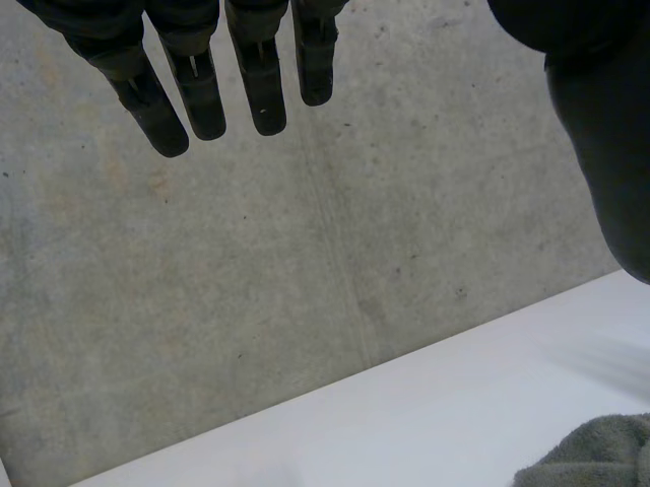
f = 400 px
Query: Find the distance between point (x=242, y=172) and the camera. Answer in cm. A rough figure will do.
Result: 64
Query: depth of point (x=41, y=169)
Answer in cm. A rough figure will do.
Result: 57
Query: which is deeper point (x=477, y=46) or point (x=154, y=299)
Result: point (x=477, y=46)
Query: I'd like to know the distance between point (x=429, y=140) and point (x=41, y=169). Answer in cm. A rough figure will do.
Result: 62
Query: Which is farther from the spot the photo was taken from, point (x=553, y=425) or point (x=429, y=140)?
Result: point (x=429, y=140)
